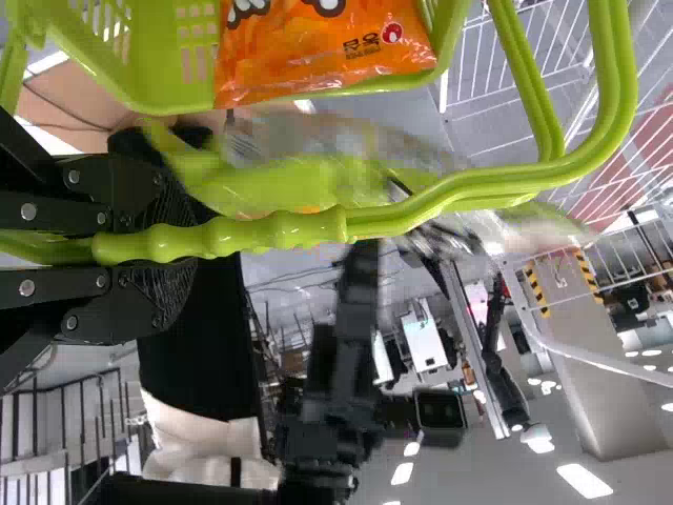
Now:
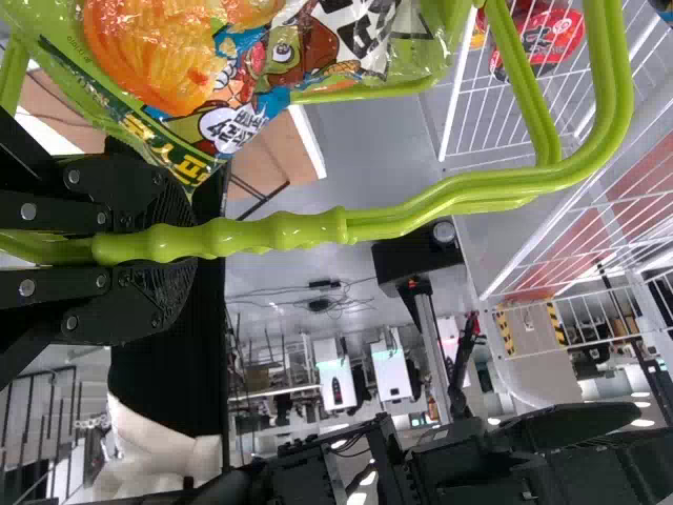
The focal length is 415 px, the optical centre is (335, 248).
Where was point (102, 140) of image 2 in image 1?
[104, 140]
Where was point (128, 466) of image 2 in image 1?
[172, 454]
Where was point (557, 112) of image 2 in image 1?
[563, 39]
